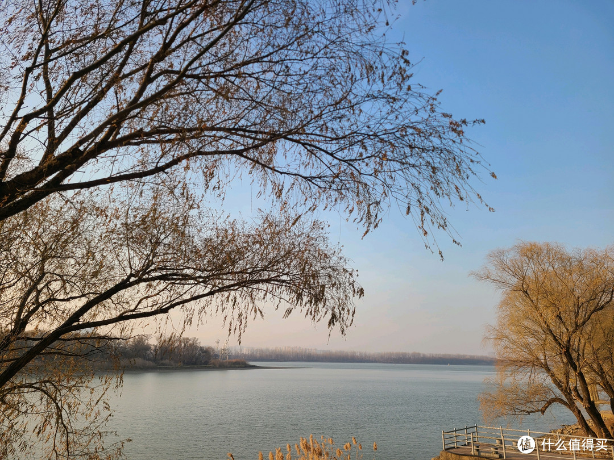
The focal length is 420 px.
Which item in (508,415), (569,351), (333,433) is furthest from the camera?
(333,433)

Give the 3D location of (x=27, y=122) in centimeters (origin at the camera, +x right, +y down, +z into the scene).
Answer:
(-206, -79, 308)

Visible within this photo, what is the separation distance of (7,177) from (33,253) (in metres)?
1.36

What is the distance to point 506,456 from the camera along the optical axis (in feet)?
63.0

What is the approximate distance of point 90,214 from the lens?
421 centimetres

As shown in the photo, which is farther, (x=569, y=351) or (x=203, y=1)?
(x=569, y=351)

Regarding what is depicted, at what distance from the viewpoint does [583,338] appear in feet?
64.7

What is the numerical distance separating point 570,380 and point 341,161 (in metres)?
22.0

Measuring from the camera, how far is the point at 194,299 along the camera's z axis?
3.99 metres

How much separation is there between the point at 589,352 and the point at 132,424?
28.8 metres

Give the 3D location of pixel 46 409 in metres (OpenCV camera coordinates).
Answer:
(-2.96, 2.05, 4.76)

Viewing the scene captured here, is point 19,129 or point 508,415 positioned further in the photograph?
point 508,415

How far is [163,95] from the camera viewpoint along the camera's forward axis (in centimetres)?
311

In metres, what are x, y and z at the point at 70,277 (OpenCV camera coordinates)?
(-2.55, 0.51, 4.50)

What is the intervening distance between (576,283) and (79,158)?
23268 mm

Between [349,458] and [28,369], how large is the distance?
14.4 ft

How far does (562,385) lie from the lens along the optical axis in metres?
19.9

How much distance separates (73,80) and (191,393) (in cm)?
5611

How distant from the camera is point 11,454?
502 cm

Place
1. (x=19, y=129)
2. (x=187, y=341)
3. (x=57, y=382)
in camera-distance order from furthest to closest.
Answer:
(x=57, y=382), (x=187, y=341), (x=19, y=129)

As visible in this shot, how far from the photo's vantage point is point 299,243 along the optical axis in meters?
3.85

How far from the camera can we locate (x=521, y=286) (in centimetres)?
2092

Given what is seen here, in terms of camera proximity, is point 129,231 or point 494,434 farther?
point 494,434
